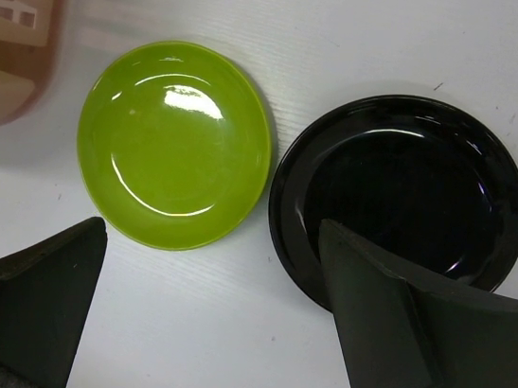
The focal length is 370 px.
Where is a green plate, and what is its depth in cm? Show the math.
Location: (175, 139)
Endpoints: (174, 42), (174, 249)
Span in pixels = 249 - 42 = 207 px
Real span ≈ 14.9 cm
Distance = focal length × real span / span in pixels = 370 × 14.9 / 207 = 26.6 cm
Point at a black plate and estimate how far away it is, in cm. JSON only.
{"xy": [401, 167], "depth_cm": 23.7}
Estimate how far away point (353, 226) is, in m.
0.248
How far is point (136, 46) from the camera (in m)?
0.283
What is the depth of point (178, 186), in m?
0.279
